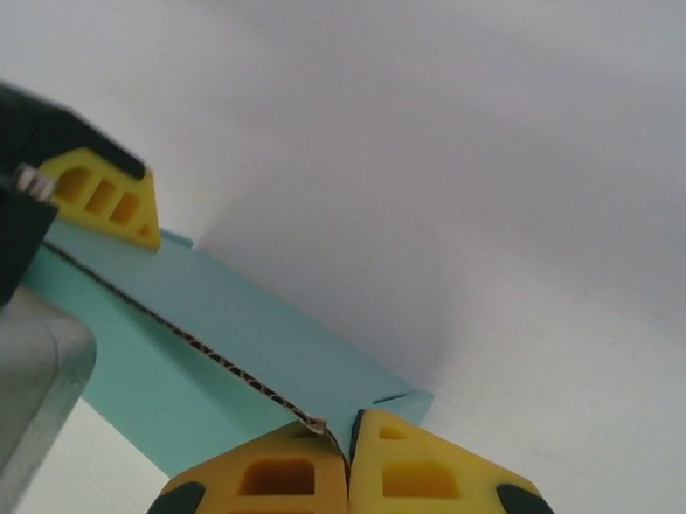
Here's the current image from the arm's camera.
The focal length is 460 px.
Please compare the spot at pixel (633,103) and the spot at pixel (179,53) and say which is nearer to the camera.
the spot at pixel (633,103)

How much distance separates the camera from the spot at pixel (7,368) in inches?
2.9 inches

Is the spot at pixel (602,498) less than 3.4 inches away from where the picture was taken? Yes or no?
no

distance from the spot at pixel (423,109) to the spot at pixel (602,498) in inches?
7.8 inches

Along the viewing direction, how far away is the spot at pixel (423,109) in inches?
9.1 inches

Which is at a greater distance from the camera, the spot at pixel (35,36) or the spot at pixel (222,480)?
the spot at pixel (35,36)

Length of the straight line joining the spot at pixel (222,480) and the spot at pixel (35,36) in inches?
13.5 inches

